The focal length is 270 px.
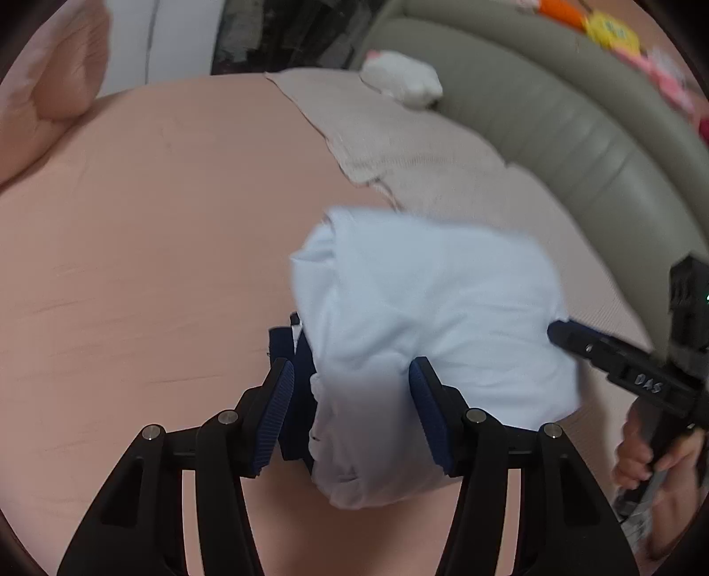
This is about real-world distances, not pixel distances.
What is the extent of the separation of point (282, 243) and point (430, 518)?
0.33 m

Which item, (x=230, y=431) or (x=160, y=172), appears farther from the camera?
(x=160, y=172)

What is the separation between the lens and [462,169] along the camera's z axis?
19.37 inches

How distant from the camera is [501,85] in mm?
461

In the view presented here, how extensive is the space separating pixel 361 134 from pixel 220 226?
37.1 cm

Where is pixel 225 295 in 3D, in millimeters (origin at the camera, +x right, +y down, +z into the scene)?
(-120, -1, 251)

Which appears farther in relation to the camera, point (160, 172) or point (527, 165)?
point (527, 165)

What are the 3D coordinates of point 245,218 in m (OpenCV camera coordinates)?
(-0.128, -0.098, 0.317)

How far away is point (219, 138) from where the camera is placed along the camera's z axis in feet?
1.36

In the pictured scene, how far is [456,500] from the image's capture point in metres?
0.19

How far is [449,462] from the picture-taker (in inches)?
2.61

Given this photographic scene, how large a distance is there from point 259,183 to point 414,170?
0.917ft

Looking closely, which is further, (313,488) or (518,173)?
(518,173)

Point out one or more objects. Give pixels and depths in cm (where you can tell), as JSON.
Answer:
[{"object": "pale blue garment", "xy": [426, 336]}, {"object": "pink bed", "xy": [133, 265], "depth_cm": 23.0}]

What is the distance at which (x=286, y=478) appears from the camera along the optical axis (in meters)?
0.18

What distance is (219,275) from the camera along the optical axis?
261mm

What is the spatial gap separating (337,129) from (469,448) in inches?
23.50

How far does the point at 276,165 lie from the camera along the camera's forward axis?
1.330ft
